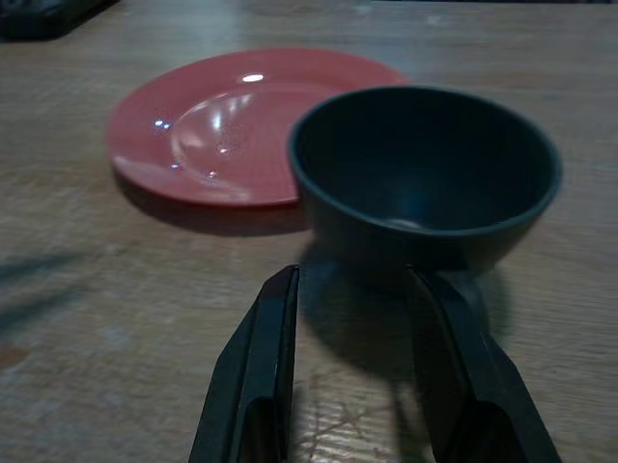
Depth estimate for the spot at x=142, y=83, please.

13.7 inches

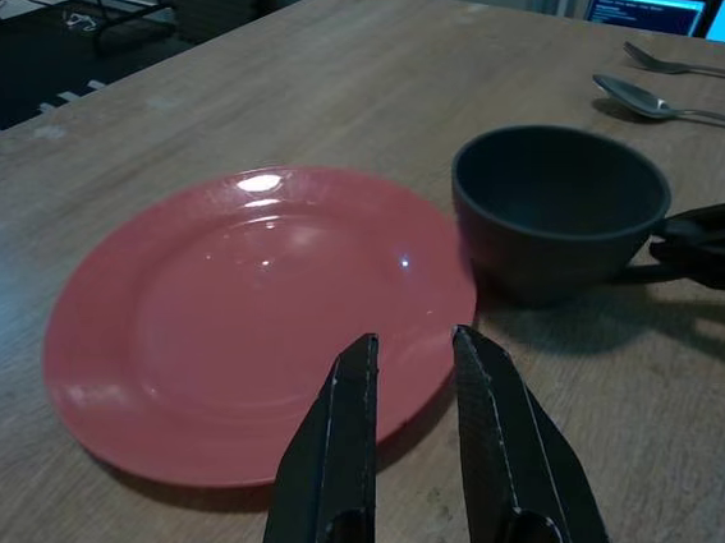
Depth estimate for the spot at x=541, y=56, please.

20.7 inches

